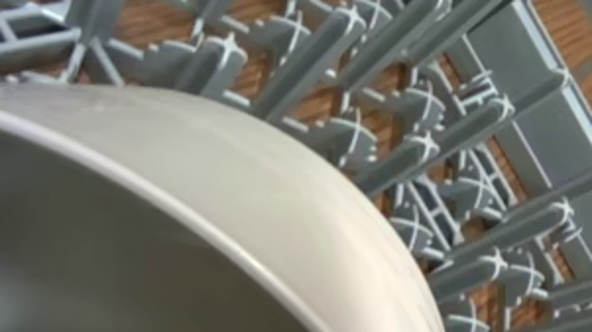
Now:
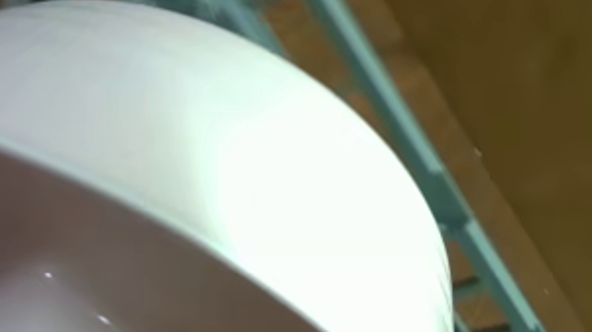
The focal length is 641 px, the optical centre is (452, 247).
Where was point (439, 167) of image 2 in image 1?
out of view
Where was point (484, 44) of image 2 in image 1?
out of view
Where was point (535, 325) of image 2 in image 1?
out of view
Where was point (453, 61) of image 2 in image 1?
out of view
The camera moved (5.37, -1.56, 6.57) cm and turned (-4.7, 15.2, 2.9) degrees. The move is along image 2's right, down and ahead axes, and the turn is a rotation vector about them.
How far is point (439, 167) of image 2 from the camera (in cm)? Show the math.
Same point in image 1: out of view, so can't triangulate
Depth by eye: about 28.9 cm
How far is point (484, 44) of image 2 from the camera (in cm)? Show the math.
Same point in image 1: out of view, so can't triangulate
Depth by eye: about 47.1 cm
